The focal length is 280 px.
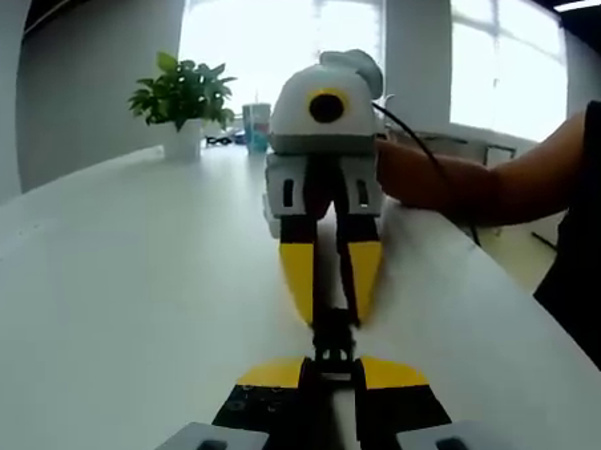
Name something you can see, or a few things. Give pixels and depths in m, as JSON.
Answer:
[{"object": "white table", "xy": [87, 292], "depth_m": 0.173}, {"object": "small black plastic buckle", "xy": [333, 343], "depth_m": 0.135}, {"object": "potted plant", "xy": [182, 100], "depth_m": 0.754}]

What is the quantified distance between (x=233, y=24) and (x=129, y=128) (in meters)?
1.267

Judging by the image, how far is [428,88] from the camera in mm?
2004

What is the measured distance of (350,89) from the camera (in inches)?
6.39

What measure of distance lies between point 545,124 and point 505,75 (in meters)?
0.738

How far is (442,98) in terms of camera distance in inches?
79.71

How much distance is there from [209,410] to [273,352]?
48mm

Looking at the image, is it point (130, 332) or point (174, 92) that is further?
point (174, 92)

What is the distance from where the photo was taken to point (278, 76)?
2.089 metres

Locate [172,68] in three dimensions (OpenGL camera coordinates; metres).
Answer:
(-0.452, 0.534, -0.786)

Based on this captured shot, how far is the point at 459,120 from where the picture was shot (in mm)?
2077

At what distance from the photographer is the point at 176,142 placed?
816 millimetres

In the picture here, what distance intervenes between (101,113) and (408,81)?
276.0 cm

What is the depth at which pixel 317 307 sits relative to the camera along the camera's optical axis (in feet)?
0.541

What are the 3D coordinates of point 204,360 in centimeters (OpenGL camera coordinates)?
(-5.1, -6.9, -12.8)

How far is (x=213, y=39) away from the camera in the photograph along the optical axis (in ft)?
6.412

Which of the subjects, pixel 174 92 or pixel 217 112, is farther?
pixel 217 112

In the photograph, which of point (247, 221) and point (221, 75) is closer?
point (247, 221)
